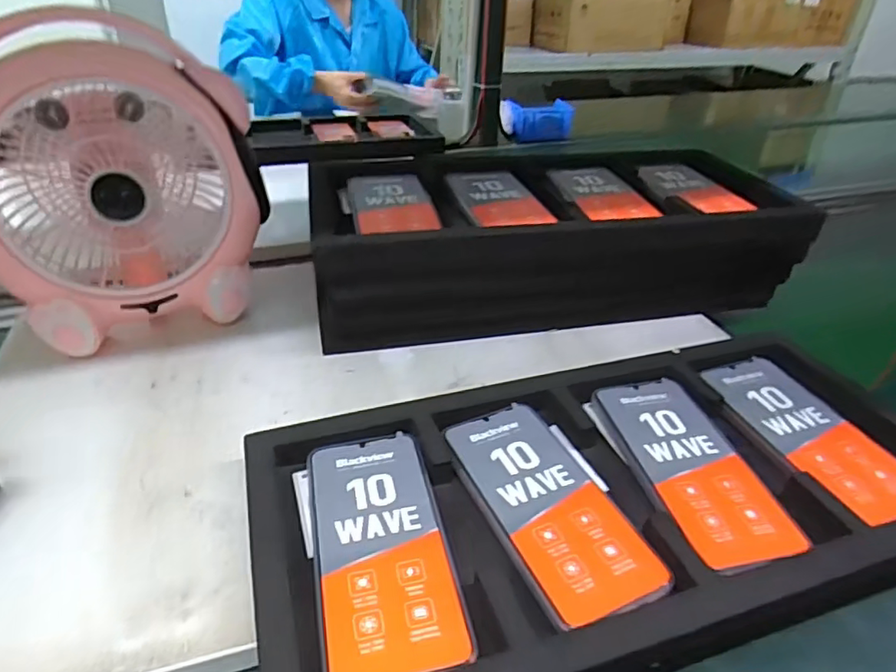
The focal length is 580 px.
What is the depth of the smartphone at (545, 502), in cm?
38.9
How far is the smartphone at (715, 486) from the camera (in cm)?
41.8
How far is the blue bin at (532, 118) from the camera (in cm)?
128.8
